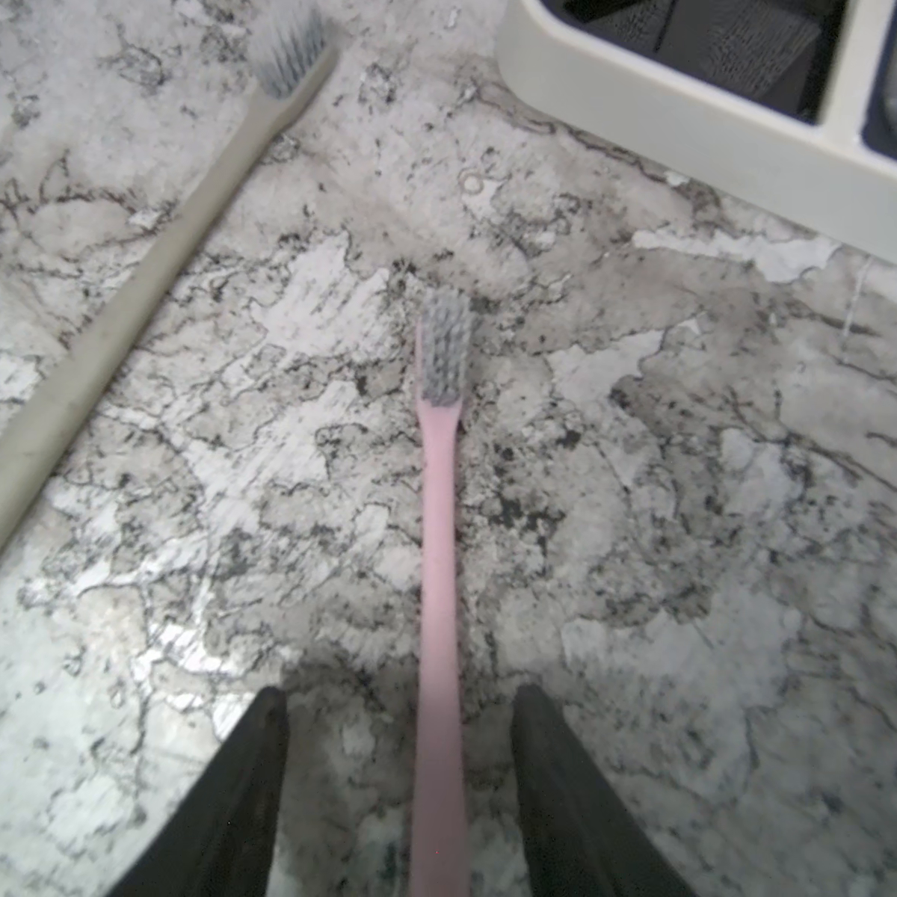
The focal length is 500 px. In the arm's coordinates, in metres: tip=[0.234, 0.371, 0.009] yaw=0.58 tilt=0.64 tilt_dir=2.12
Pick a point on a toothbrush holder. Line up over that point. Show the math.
Toothbrush holder: pixel (715, 131)
Going straight down, the gripper lands at: (406, 722)
Offset right in the picture ≈ 0.061 m
Offset up in the picture ≈ 0.107 m
Picture right, in the arm's axes = (cos(yaw), sin(yaw)) = (cos(0.58), sin(0.58)) = (0.836, 0.548)
Picture up, in the arm's axes = (-sin(yaw), cos(yaw)) = (-0.548, 0.836)
Move = offset right × picture right + offset up × picture up = 0.061 × (0.836, 0.548) + 0.107 × (-0.548, 0.836) = (-0.008, 0.123) m
New position = tip + move = (0.234, 0.371) + (-0.008, 0.123) = (0.226, 0.494) m
Distance to move = √((-0.008)² + 0.123²) = 0.123 m
Already lined up (within 0.02 m)? 0.123 ≥ 0.02, so no
